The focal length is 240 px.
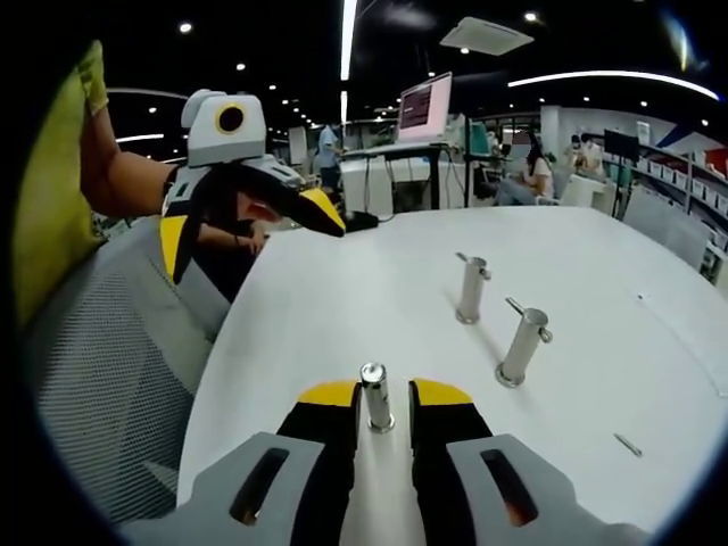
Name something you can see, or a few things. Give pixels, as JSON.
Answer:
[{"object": "loose cotter pin", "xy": [626, 445]}, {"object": "grey mesh chair", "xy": [104, 377]}]

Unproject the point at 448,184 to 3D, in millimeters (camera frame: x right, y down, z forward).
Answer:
(592, -756, 1856)

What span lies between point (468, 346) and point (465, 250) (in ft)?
0.70

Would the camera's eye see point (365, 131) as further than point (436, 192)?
Yes

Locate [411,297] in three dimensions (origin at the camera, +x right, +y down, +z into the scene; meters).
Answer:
(0.038, 0.025, 0.276)

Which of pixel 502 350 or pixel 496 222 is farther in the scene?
pixel 496 222

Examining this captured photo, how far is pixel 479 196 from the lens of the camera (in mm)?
2640

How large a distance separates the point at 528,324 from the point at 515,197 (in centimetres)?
211.6

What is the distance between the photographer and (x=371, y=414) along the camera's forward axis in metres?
0.13

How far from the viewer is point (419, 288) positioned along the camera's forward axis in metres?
0.29

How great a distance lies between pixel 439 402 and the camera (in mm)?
84

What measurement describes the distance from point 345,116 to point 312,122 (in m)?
0.83

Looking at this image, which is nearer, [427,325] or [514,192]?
[427,325]

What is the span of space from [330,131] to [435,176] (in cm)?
281.7

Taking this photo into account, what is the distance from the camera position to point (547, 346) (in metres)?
0.18

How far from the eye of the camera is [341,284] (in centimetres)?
31.0

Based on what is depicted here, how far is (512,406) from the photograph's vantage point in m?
0.14

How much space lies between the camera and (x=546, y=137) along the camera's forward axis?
13.520ft
